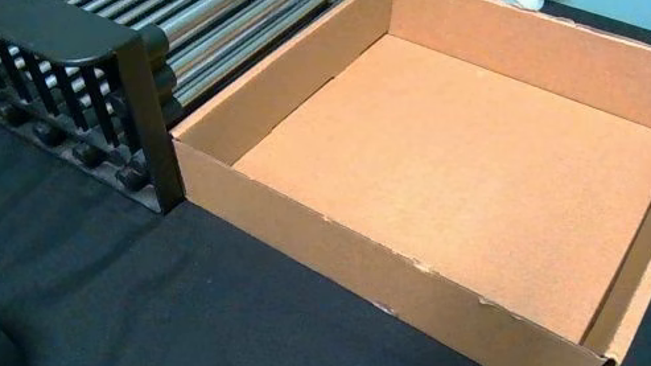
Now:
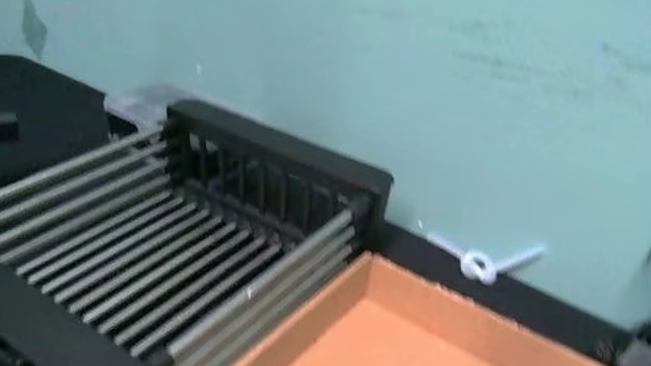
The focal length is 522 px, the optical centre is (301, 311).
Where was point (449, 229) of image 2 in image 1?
out of view
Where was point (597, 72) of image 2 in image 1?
out of view
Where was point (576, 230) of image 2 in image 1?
out of view
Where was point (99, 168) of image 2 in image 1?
out of view
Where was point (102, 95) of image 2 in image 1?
out of view
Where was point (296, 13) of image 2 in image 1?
out of view
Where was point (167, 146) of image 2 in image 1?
out of view
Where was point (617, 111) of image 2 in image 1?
out of view
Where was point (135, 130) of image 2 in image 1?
out of view
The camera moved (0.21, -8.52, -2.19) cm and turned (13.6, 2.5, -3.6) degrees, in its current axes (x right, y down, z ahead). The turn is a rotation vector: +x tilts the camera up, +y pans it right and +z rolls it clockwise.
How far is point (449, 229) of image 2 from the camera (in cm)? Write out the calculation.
Match in image 1: out of view, so can't triangulate
Estimated depth ≈ 45.0 cm
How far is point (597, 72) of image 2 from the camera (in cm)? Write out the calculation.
Match in image 1: out of view, so can't triangulate
Estimated depth ≈ 32.2 cm
